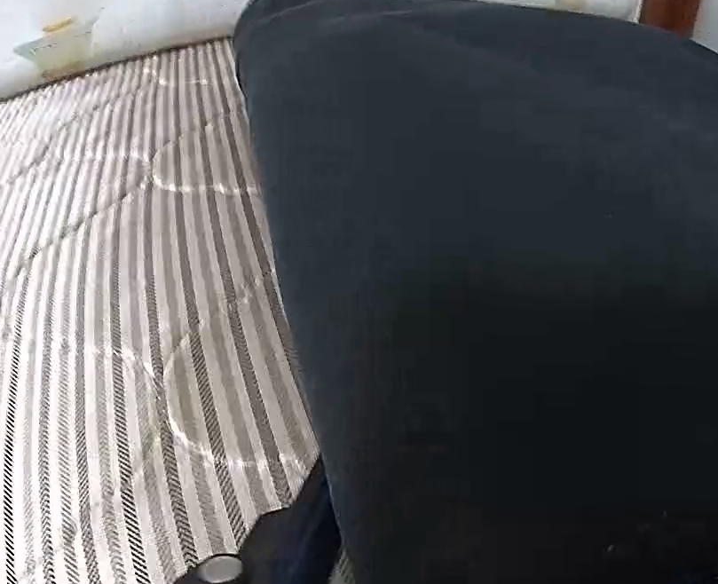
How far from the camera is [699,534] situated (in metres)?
0.073

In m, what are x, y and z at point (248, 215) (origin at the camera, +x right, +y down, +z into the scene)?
(-0.054, -0.037, 0.259)

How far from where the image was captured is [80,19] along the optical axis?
38.1 centimetres

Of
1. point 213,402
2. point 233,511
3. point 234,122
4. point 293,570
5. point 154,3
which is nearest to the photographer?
point 293,570

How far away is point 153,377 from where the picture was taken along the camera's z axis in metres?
0.191

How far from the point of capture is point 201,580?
0.075 m

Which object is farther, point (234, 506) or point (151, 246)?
point (151, 246)

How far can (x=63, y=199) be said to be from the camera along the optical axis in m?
0.278

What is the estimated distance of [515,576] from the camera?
0.077m

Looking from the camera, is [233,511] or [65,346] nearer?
[233,511]

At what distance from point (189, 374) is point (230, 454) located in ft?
0.126

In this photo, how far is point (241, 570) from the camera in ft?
0.254

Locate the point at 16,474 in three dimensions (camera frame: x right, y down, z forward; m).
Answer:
(-0.126, 0.060, 0.160)

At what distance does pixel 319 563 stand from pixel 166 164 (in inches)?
10.31

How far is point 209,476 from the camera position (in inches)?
6.39

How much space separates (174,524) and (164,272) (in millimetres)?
115

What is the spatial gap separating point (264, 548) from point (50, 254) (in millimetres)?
221

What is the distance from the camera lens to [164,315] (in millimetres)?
213

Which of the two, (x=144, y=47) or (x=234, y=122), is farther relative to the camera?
(x=144, y=47)

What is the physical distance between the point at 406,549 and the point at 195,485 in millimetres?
98

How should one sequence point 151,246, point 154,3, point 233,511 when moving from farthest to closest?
point 154,3
point 151,246
point 233,511

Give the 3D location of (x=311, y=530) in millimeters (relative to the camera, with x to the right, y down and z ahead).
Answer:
(-10, 42, 91)

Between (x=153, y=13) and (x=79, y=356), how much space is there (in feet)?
1.090
